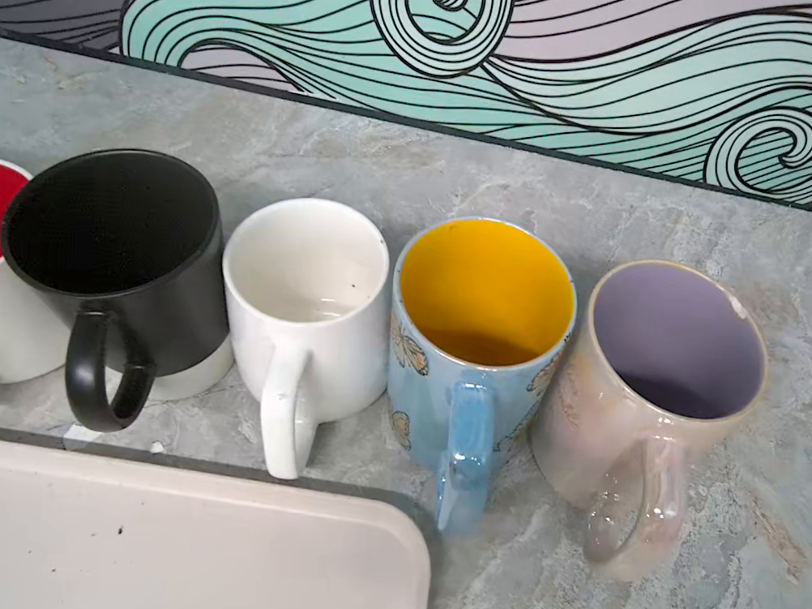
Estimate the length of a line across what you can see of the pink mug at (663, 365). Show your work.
Actual size ~ 12.9 cm
Opposite edges: (586, 510), (710, 279)
Apparent size = sqrt((710 - 586)**2 + (510 - 279)**2) = 262 px
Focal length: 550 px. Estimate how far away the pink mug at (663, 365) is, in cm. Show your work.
Distance = focal length * actual size / apparent size = 550 * 12.9 / 262 = 27.1 cm
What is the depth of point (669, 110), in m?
0.496
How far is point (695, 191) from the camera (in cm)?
50.1
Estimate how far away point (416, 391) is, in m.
0.257
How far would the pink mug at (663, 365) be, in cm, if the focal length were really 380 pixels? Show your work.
Distance = focal length * actual size / apparent size = 380 * 12.9 / 262 = 18.7 cm
